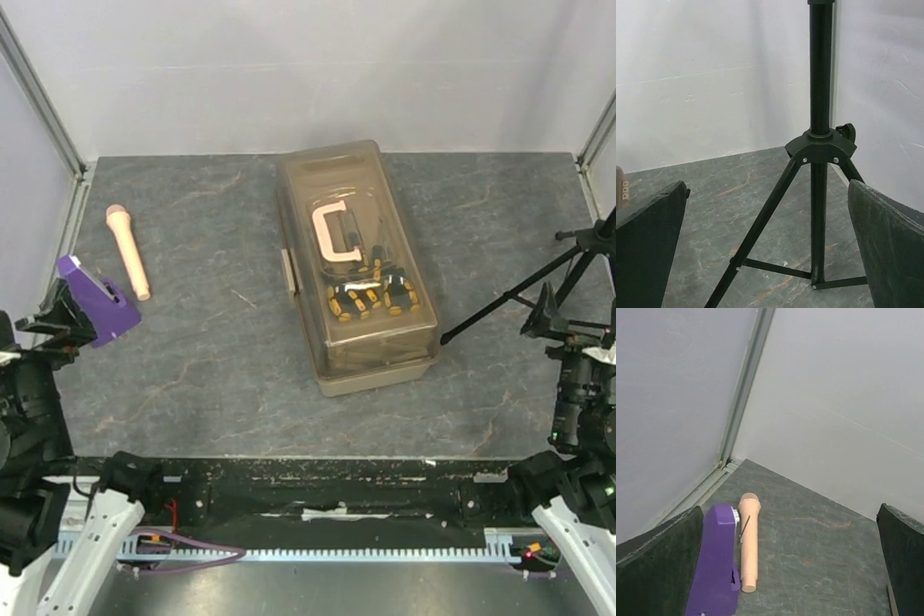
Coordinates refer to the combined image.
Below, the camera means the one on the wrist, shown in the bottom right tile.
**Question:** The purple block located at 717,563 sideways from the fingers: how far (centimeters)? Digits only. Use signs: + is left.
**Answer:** 10.7

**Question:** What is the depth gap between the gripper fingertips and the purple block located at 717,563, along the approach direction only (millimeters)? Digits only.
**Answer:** 94

